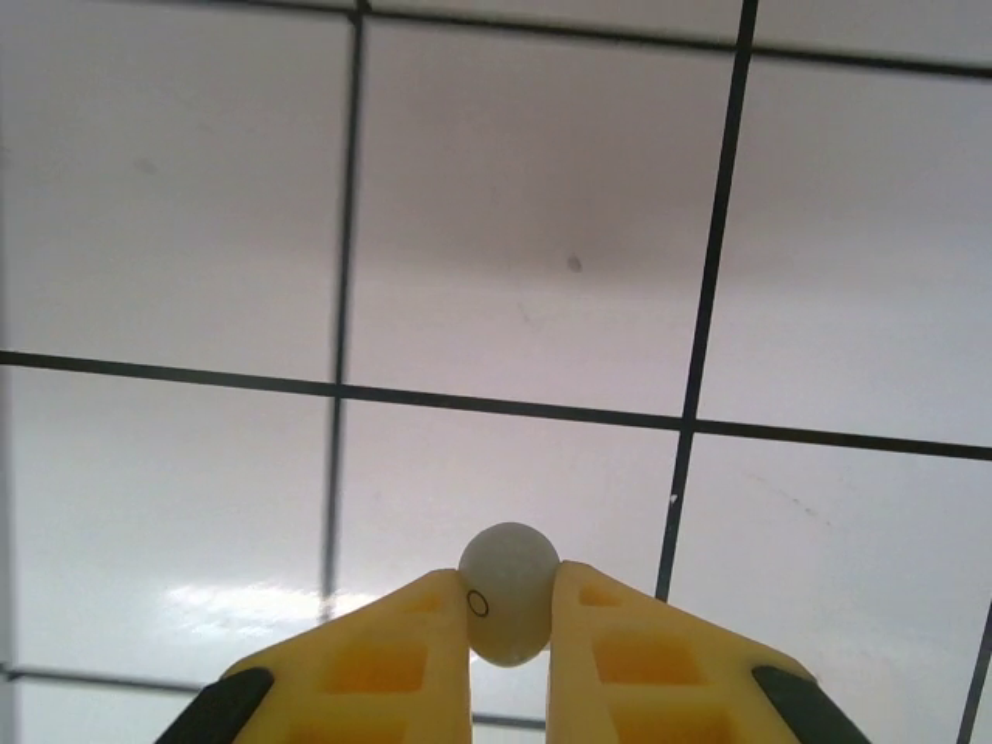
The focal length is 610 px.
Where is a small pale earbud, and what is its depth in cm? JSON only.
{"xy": [510, 606], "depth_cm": 8.4}
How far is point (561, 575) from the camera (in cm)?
8.7
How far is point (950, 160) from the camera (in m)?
0.160
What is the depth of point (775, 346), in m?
0.169
